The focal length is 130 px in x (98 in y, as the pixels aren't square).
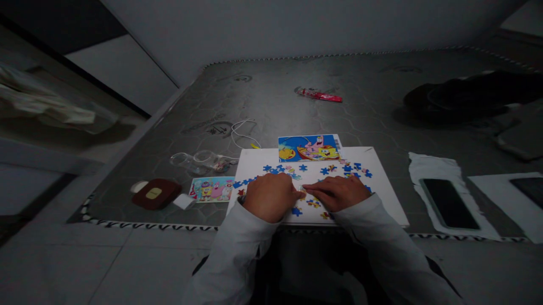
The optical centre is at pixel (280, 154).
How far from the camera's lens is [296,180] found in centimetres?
29.9

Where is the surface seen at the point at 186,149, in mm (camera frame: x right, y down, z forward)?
(-387, -30, 544)

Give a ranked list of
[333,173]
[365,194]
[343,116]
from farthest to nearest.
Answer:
[343,116] → [333,173] → [365,194]

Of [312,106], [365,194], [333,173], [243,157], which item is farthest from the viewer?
[312,106]

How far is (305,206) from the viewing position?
0.268 meters

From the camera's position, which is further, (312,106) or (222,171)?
(312,106)

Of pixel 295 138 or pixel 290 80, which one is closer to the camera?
pixel 295 138

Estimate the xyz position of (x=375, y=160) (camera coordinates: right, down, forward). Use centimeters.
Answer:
(22.7, 1.7, 31.1)

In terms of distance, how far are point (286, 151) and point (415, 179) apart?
412 millimetres

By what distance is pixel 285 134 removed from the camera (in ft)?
1.790

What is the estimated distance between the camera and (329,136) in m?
0.357

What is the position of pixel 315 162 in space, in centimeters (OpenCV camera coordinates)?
(8.6, 2.6, 31.9)

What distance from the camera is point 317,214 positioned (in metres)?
0.258

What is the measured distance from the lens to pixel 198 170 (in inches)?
18.41

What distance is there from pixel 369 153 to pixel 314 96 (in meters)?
0.519

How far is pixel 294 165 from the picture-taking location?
0.320 metres

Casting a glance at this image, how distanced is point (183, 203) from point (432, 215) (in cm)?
69.7

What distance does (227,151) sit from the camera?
0.520 m

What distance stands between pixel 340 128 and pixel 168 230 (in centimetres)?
74.1

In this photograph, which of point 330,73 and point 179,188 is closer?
point 179,188

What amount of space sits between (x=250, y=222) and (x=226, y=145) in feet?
1.504

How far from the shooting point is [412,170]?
414mm

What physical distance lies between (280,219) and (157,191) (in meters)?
0.459
